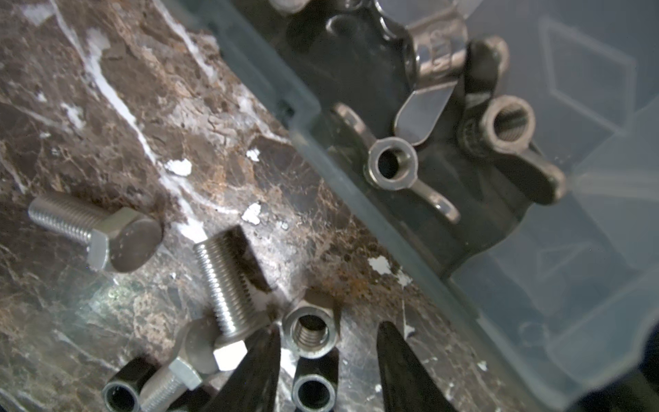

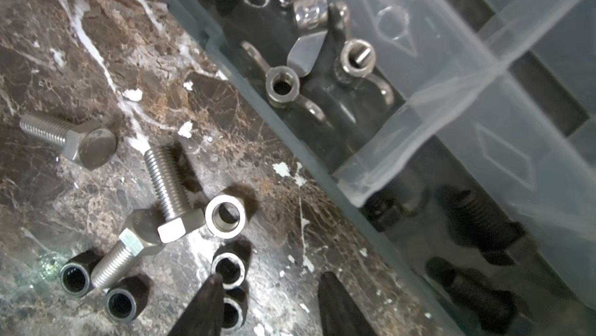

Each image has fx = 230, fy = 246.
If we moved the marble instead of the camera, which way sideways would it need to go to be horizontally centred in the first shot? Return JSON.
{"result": "right"}
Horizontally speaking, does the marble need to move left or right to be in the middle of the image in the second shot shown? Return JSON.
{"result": "right"}
